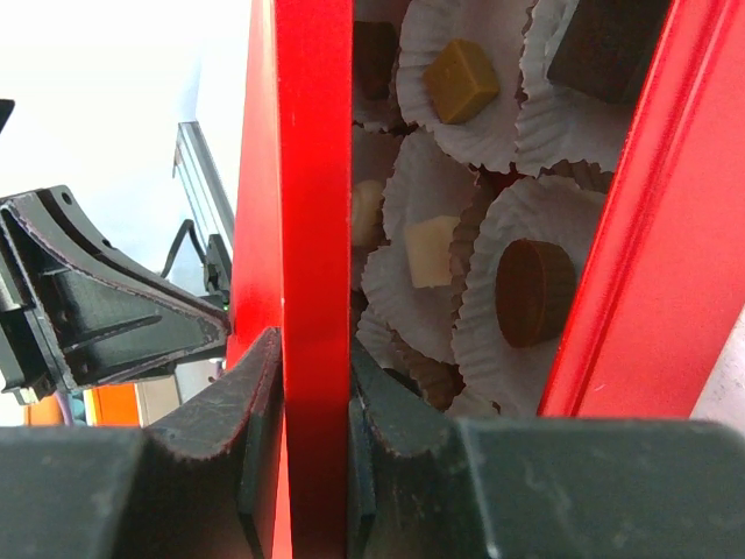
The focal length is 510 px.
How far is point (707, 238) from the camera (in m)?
0.108
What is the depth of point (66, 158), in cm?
62.5
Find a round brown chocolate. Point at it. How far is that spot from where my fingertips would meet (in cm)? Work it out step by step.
Where the fingertips would meet: pixel (309, 341), depth ≈ 14.9 cm
Round brown chocolate: pixel (538, 276), depth ≈ 18.2 cm
Forward = object depth - fingertip depth = 18.2 - 14.9 = 3.3 cm
Right of the fingertips ≈ 8.2 cm
Down from the fingertips ≈ -1.9 cm
Straight-line distance = √(forward² + right² + down²) = √(3.3² + 8.2² + (-1.9)²) = 9.0 cm
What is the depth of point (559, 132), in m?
0.171
